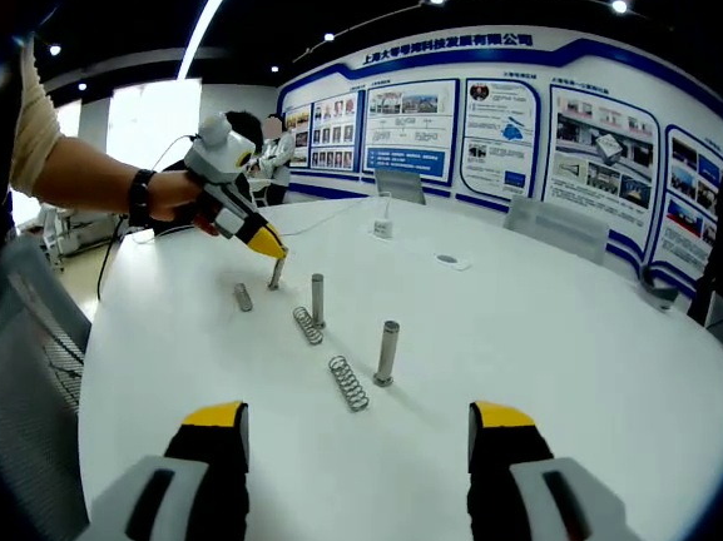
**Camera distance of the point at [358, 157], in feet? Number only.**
9.7

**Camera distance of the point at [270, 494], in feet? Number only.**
0.3

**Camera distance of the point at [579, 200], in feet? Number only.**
4.5

